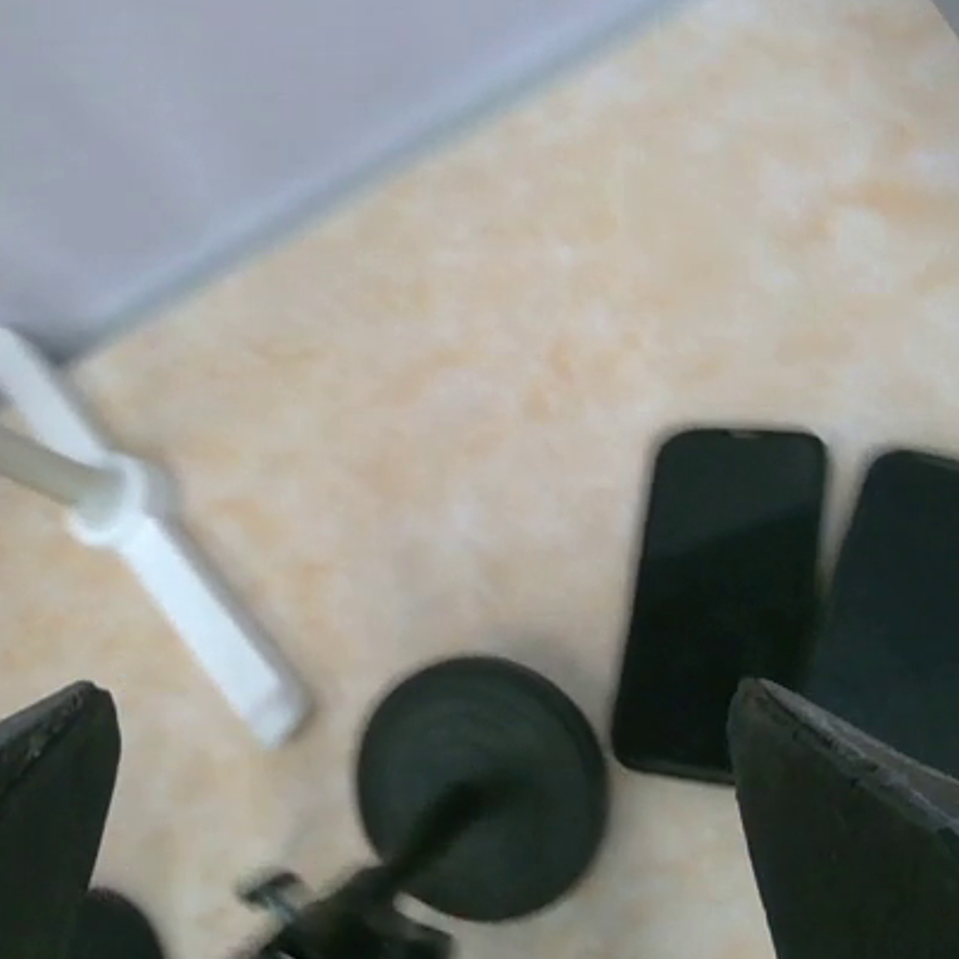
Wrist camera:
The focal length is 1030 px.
> If the phone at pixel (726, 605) were pushed directly away from the black disc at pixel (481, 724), would it move to the right or left in the image?
a. right
b. left
a
> After the black disc and the phone trade places, the phone ends up on which side of where it started in the image, right or left?
a. left
b. right
a
